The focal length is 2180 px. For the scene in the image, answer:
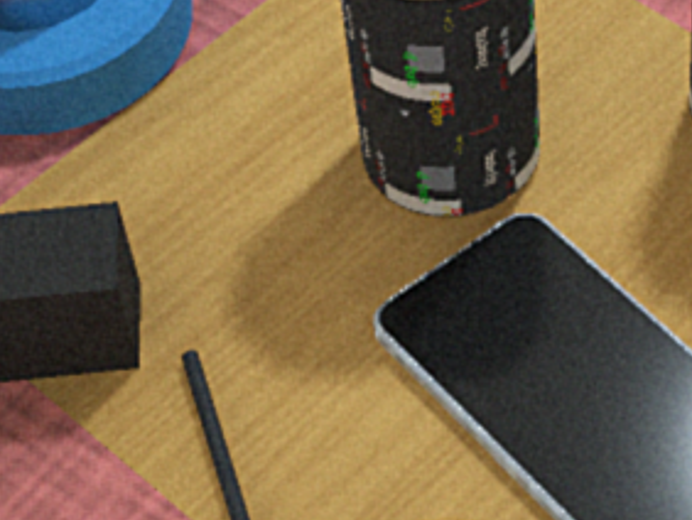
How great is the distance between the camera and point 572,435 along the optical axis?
717 mm

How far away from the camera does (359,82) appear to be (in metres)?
0.750

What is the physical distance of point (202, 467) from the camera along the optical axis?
733mm

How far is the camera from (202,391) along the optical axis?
0.744 m

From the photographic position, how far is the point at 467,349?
74.1 centimetres

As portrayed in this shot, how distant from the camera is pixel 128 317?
0.745m
